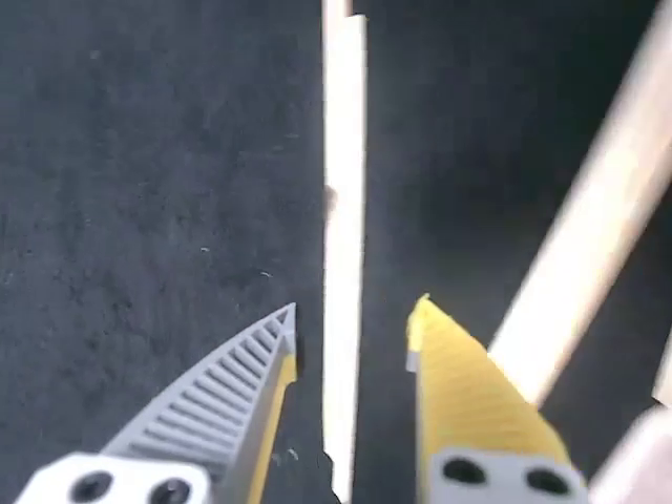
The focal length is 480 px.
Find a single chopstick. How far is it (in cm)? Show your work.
Location: (343, 189)
Edges: (324, 252), (363, 252)
Size in the image = 363 - 324 = 39 px
Actual size ≈ 1.5 cm
Depth = focal length * actual size / size in the image = 480 * 1.5 / 39 = 18.5 cm
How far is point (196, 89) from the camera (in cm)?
17.8
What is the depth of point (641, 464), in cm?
19.8
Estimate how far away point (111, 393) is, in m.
0.206
